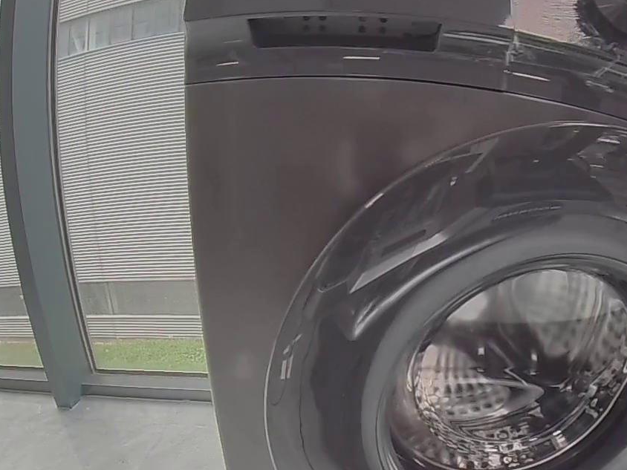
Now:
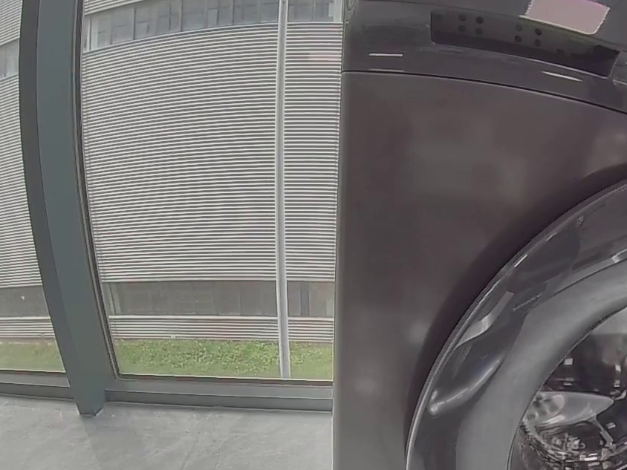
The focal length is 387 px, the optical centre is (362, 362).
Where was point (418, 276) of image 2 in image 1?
[266, 265]
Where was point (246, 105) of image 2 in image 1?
hidden
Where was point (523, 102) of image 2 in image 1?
[348, 91]
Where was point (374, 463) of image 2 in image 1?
[256, 444]
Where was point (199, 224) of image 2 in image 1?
[166, 223]
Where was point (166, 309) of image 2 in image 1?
[137, 305]
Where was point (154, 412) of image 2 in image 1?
[127, 405]
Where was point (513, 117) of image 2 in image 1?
[340, 107]
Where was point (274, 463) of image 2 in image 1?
hidden
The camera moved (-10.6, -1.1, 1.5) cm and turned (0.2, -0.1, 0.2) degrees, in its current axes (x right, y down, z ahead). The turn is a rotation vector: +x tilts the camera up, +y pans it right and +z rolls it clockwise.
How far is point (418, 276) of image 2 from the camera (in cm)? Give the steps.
Same point in image 1: (266, 265)
Lens distortion: small
Corrected for the turn = (266, 265) rotated by (-0.2, 0.1, -0.2) degrees = (266, 267)
Disparity in x = 266 - 418 = -152 px
Pixels from centre = 266 - 362 = -96 px
Depth = (focal length * move right - pixels from centre * move ahead) / disparity = (387 * (-10.6) - (-96) * 1.5) / (-152) = (-4102.2 - (-144)) / (-152) = -3958.2 / (-152) = 26.0 cm
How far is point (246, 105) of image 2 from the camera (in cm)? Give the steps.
Same point in image 1: hidden, so can't triangulate
Depth ≈ 80.5 cm
